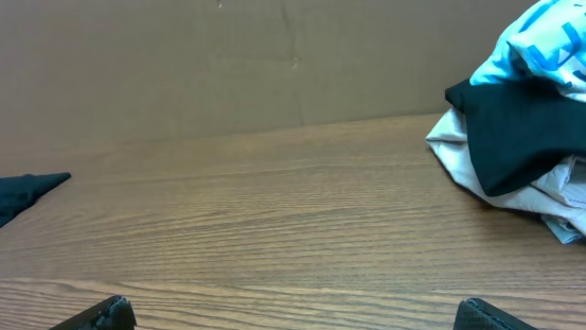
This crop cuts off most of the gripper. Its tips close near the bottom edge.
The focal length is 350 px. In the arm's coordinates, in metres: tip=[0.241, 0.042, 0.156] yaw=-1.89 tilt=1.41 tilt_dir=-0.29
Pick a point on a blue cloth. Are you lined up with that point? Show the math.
Blue cloth: at (566, 44)
Going straight down, the gripper lands: below the image
Offset right in the image ≈ 0.223 m
Offset up in the image ≈ 0.242 m
Image right, in the arm's axes = (cos(yaw), sin(yaw)) = (cos(-1.89), sin(-1.89)) = (-0.314, -0.949)
Image up, in the arm's axes = (-sin(yaw), cos(yaw)) = (0.949, -0.314)
Move = offset right × image right + offset up × image up = 0.223 × (-0.314, -0.949) + 0.242 × (0.949, -0.314) = (0.160, -0.288) m
Target = tip + move = (0.241, 0.042) + (0.160, -0.288) = (0.401, -0.246) m
Length of the move = √(0.160² + (-0.288)²) = 0.329 m
Lined up (within 0.02 m)? 0.329 ≥ 0.02, so no
